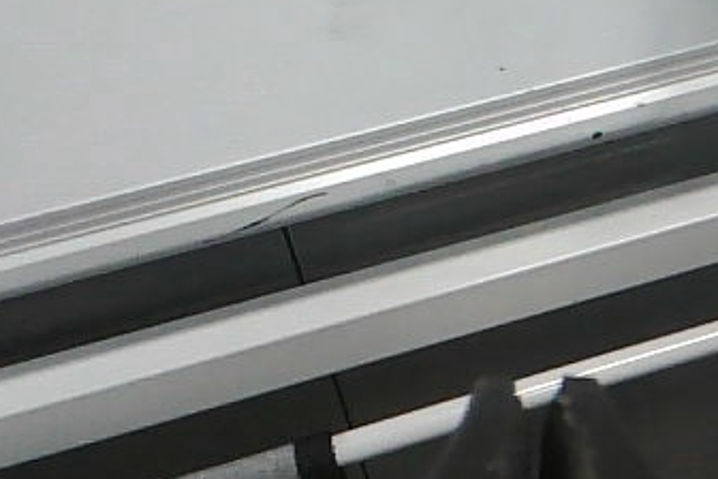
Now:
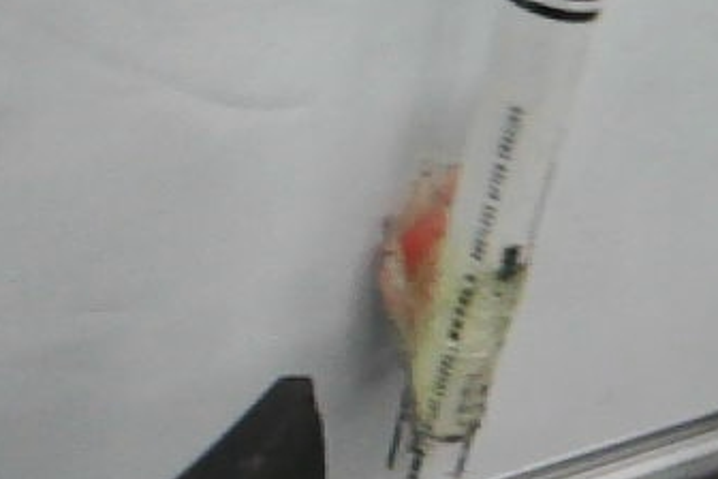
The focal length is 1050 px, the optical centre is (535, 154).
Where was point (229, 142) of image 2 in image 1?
out of view
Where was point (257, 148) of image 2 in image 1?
out of view
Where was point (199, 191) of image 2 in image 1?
out of view
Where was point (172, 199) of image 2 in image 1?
out of view
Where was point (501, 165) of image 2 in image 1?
out of view
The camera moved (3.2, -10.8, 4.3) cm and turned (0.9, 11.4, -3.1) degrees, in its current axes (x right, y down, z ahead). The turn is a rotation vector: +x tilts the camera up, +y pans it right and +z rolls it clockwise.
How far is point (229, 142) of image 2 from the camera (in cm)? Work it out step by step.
Same point in image 1: out of view, so can't triangulate
Depth ≈ 17.1 cm
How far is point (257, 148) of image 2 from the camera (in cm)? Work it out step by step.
Same point in image 1: out of view, so can't triangulate
Depth ≈ 17.4 cm
